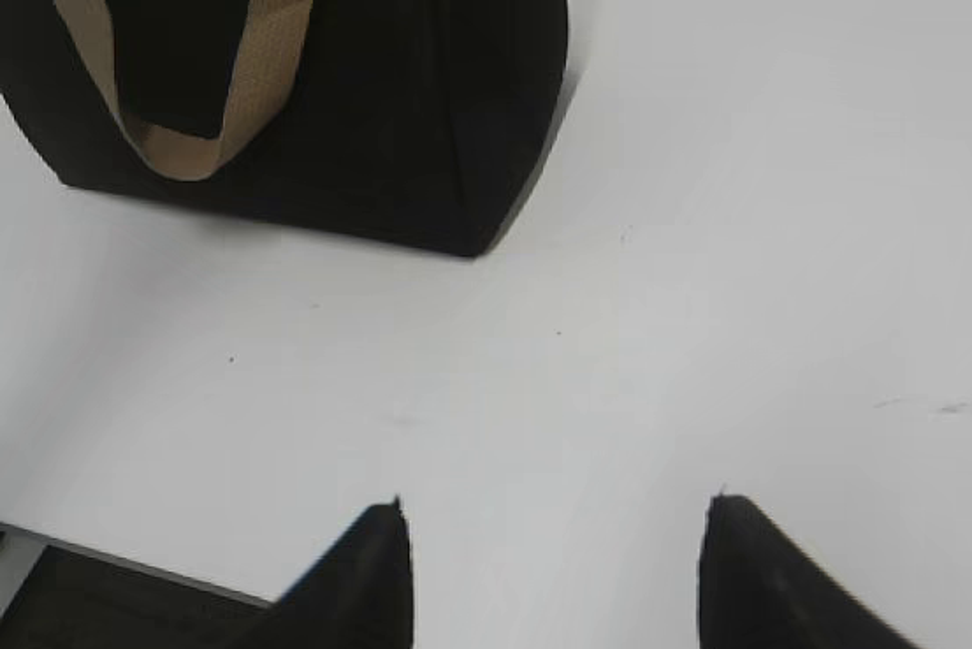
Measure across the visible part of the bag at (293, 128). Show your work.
Physical size ~ 26.3 cm
Edges: (21, 128), (549, 128)
Apparent size = 549 - 21 = 528 px
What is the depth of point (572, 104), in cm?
47.7
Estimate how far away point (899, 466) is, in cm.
35.2
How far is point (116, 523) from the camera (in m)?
0.356
